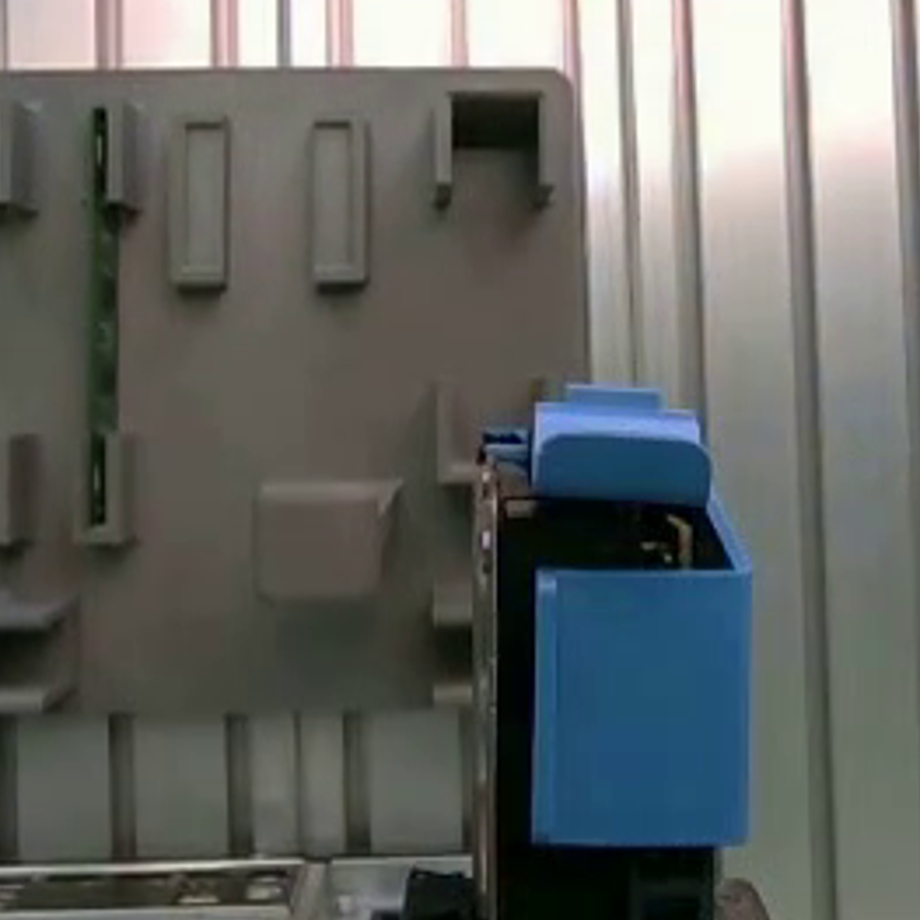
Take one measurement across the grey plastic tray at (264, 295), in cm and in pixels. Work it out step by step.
Real size ≈ 21.2 cm
Edge pixels: (272, 75), (272, 708)
Apparent size = 708 − 75 = 633 px
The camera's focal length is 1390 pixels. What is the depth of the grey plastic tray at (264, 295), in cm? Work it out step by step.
Distance = focal length × real size ÷ apparent size = 1390 × 21.2 ÷ 633 = 46.6 cm
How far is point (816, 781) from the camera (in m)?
0.47
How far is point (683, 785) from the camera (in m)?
0.12
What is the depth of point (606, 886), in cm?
12.5
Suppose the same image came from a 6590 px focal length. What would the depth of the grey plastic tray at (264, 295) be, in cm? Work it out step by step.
Distance = focal length × real size ÷ apparent size = 6590 × 21.2 ÷ 633 = 220.7 cm
